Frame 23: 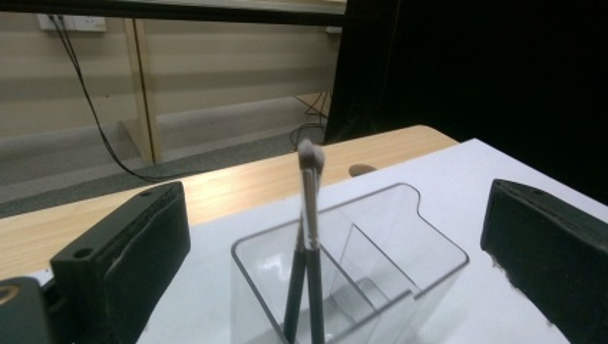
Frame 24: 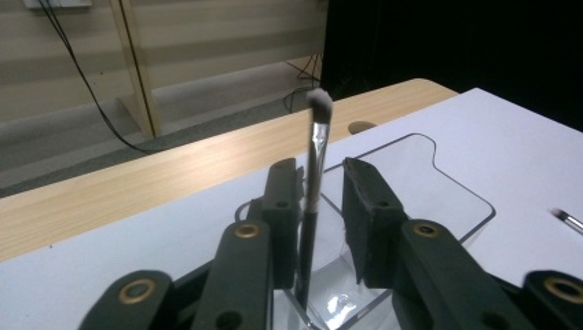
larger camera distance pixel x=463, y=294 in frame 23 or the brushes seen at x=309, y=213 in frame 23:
Pixel x=463, y=294 in frame 23
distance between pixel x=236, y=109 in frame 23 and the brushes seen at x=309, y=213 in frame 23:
71.3 inches
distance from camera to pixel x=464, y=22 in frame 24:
38.5 inches
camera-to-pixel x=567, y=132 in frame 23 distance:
33.2 inches
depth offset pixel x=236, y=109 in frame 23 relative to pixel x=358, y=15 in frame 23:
27.2 inches
